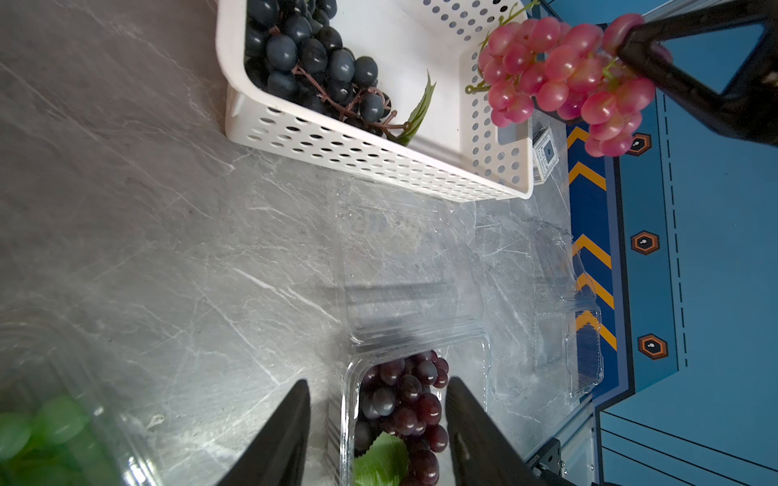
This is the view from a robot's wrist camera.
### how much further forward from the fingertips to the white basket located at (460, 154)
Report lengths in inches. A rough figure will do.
Roughly 12 in.

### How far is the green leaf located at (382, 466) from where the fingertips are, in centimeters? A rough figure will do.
Around 14 cm, I'd say.

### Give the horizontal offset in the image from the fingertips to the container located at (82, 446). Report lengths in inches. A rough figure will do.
About 6 in left.

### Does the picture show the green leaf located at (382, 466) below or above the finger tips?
The green leaf located at (382, 466) appears below the finger tips in the picture.

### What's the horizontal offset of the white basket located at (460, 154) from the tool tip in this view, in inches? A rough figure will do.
That's 4 in right.

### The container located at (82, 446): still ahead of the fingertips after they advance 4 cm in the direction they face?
no

